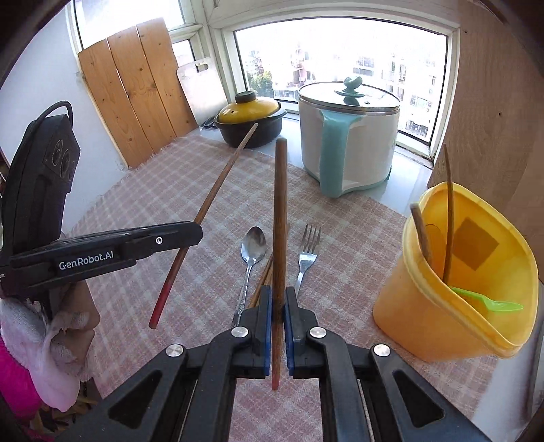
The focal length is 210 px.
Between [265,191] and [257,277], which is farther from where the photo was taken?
[265,191]

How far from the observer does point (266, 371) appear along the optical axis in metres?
0.067

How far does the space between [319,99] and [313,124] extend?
40 mm

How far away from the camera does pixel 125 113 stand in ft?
1.336

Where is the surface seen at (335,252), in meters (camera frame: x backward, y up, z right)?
(-0.268, -0.021, 0.081)

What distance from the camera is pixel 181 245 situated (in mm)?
148

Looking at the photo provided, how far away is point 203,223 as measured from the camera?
1.086 feet

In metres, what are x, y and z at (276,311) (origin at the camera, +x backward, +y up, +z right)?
(-0.107, -0.040, 0.001)

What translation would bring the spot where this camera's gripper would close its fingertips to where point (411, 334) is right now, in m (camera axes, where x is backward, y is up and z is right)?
(-0.015, -0.052, 0.123)

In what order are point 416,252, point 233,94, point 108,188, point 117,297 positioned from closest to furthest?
1. point 416,252
2. point 117,297
3. point 108,188
4. point 233,94

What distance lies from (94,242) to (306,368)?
0.371 feet

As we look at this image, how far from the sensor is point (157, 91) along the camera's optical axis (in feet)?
1.442

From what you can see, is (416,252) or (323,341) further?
(416,252)

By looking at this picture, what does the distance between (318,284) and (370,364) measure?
184 millimetres

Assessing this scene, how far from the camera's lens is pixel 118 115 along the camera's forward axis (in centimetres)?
39.5

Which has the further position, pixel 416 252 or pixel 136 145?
pixel 136 145

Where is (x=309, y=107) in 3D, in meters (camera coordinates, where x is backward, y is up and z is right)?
(-0.250, 0.181, 0.050)

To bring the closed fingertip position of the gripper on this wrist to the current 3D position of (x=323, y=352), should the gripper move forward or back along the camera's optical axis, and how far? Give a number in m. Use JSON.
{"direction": "back", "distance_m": 0.059}

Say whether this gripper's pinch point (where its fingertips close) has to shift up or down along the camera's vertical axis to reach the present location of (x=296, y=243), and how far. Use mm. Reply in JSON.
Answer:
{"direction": "up", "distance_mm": 27}

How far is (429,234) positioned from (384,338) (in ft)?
0.404

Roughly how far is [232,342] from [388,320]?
166 mm

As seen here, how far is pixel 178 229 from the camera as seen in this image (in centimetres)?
14.6

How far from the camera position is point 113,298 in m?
0.268

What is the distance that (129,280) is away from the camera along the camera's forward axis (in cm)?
28.5

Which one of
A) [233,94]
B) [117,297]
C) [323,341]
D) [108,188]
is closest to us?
[323,341]

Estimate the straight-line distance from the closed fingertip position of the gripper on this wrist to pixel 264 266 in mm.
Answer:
143

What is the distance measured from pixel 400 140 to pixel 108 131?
77.7cm
